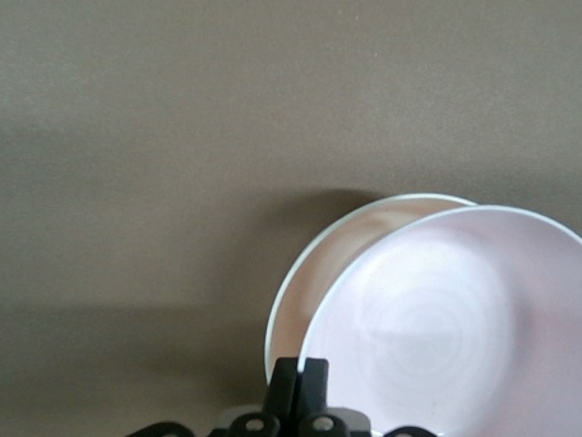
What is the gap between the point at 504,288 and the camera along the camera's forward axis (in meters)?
0.191

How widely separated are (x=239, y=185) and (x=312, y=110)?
4.4 cm

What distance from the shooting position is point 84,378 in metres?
0.208

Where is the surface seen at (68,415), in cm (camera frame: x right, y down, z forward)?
(-9.1, 8.1, 20.9)

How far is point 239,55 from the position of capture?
0.200 m

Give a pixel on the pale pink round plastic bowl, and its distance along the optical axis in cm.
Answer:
(481, 349), 19.7 cm

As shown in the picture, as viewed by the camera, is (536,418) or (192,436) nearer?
(192,436)

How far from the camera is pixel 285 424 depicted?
0.423ft

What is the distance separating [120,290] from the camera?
0.206 metres

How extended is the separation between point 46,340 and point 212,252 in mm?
74

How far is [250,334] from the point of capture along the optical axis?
0.705ft

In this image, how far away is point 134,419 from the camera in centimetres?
21.3

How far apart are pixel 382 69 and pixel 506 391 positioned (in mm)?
142

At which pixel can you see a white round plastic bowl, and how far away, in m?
(303, 277), 0.208 m

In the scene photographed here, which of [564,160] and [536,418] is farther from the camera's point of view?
[564,160]

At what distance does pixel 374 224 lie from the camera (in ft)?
0.678

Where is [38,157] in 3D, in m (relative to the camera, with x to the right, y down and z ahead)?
(-0.096, -0.023, 0.196)

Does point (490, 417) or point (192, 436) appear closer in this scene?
point (192, 436)

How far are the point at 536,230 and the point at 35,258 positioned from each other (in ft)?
0.617
